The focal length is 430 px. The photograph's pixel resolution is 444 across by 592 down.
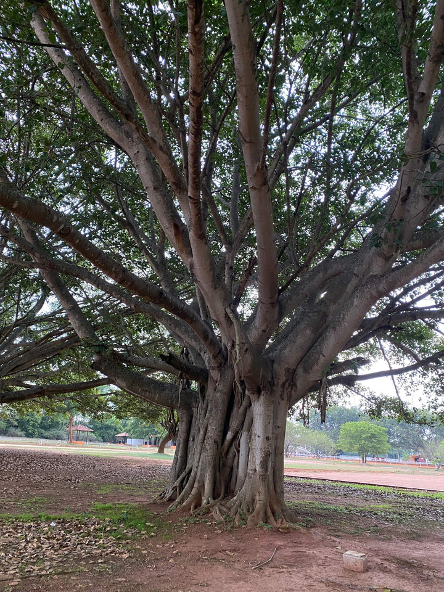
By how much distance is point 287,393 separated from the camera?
6625 mm

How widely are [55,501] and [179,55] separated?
7231 mm

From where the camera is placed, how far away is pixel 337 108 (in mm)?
6387

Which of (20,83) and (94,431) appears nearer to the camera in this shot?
(20,83)

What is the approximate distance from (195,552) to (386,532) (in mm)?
3073

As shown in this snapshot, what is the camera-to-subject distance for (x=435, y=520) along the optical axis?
7680mm

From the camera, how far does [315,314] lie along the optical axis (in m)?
6.65

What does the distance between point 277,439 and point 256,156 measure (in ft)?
13.7

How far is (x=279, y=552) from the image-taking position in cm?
457

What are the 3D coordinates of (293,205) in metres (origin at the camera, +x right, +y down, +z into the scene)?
(1.43, -1.81, 8.59)

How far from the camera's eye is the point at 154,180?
545 cm

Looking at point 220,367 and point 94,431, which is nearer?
point 220,367

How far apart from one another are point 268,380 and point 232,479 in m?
1.61

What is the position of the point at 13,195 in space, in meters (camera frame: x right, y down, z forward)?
(-1.85, -0.89, 3.82)

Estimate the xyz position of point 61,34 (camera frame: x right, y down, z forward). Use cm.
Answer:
(-144, -235, 387)

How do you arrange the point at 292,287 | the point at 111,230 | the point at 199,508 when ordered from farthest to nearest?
1. the point at 111,230
2. the point at 292,287
3. the point at 199,508

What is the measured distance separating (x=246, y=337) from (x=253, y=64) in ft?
10.9

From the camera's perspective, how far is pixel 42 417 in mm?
41344

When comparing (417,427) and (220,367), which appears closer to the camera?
(220,367)

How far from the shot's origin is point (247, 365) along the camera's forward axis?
5.83 meters

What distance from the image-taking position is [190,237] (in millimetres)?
4887

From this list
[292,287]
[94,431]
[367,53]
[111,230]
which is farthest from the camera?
[94,431]

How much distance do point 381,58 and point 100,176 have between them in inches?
181
